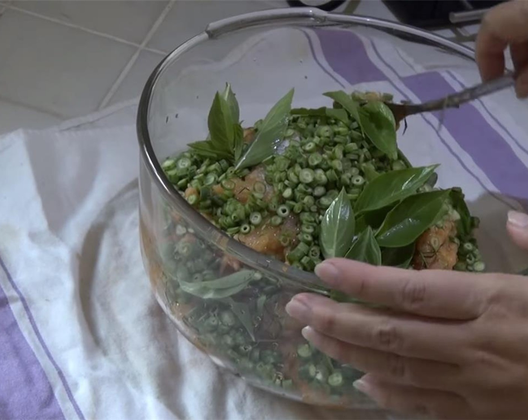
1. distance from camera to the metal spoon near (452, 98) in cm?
81.0
